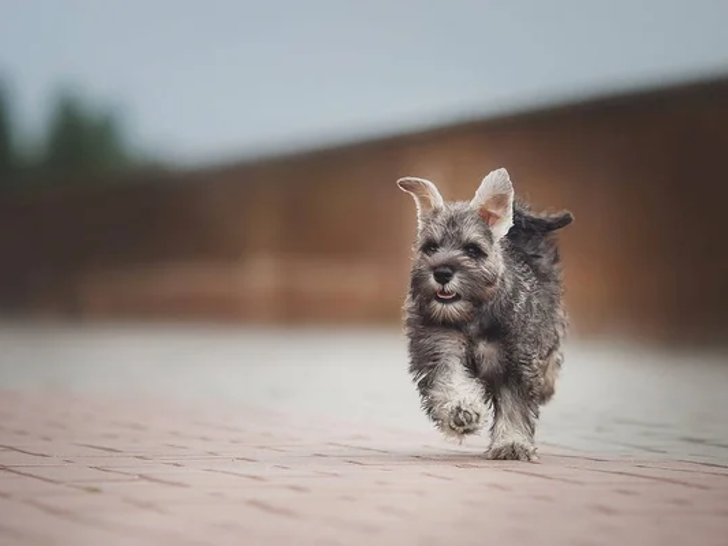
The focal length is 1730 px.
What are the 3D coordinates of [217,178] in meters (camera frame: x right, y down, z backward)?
(-2.69, -1.75, -31.78)

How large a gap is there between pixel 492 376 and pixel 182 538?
2.53 metres

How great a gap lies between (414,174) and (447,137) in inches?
33.2

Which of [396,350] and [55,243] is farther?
[55,243]

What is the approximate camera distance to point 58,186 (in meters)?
39.4

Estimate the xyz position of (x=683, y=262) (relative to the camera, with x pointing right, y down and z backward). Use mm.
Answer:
(3641, -117, -19673)

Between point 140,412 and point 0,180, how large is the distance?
50.0 metres

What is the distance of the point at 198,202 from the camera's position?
32.4 metres

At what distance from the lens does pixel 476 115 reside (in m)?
24.0

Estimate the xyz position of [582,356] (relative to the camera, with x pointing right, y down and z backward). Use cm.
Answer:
(218, 84, -1727)

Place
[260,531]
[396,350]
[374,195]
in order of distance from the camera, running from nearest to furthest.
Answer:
[260,531] → [396,350] → [374,195]

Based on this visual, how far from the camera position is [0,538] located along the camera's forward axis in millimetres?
4140

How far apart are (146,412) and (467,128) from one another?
1528cm

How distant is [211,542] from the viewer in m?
4.12

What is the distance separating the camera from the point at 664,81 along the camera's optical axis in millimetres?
20033

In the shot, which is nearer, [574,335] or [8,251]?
[574,335]

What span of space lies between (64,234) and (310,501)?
33.7 metres

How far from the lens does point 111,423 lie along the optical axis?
27.7 ft

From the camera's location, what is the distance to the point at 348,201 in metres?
27.6

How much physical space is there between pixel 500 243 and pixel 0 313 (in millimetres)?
34830

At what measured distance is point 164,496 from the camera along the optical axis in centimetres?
511

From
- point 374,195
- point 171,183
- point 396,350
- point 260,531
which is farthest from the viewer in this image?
point 171,183

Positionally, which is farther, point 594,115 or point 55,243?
point 55,243
